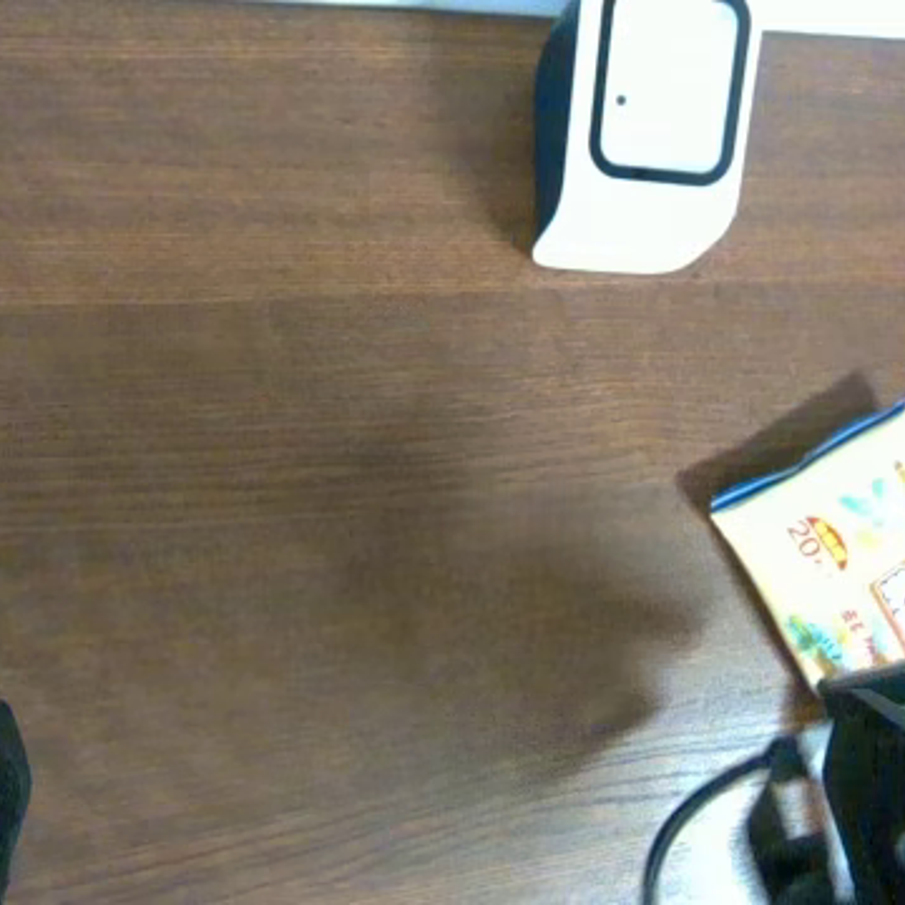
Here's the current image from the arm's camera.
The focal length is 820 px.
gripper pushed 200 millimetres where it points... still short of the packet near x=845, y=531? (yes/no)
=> Yes.
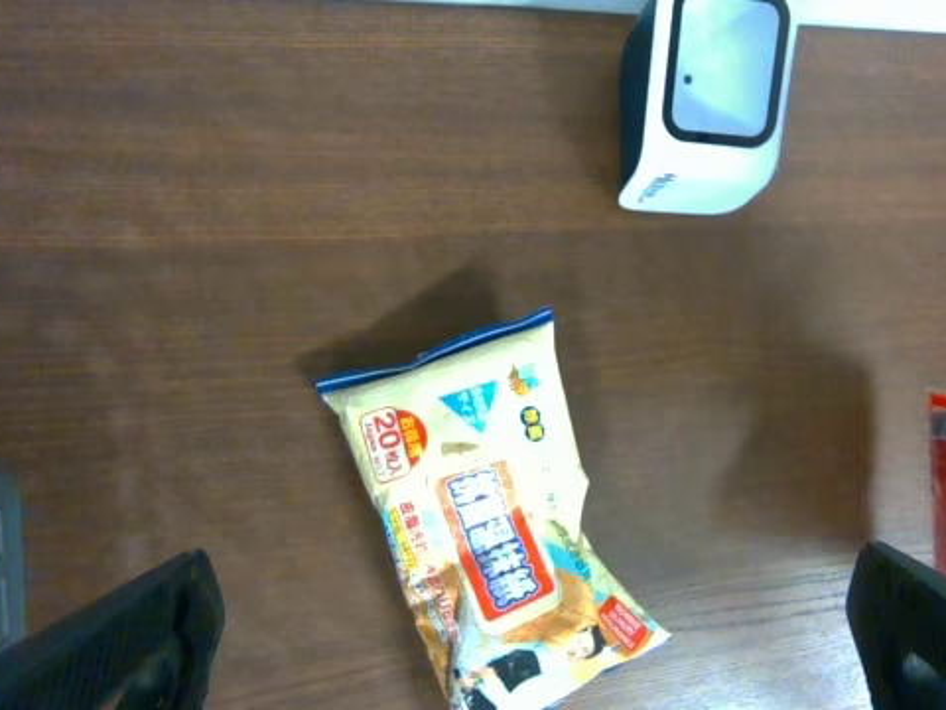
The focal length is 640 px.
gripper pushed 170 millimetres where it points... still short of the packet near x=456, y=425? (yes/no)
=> Yes.
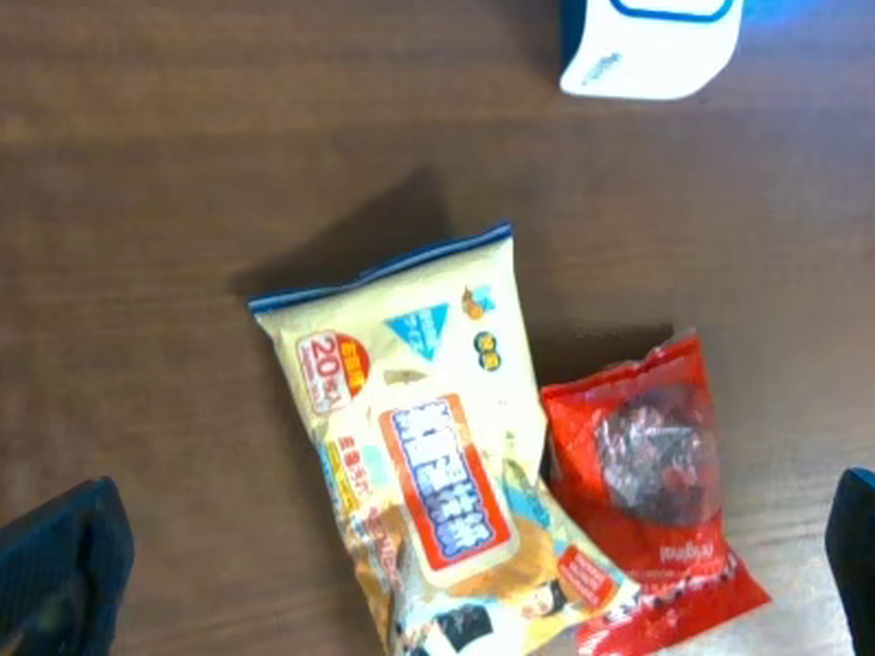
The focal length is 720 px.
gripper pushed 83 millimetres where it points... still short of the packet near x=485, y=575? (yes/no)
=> Yes.
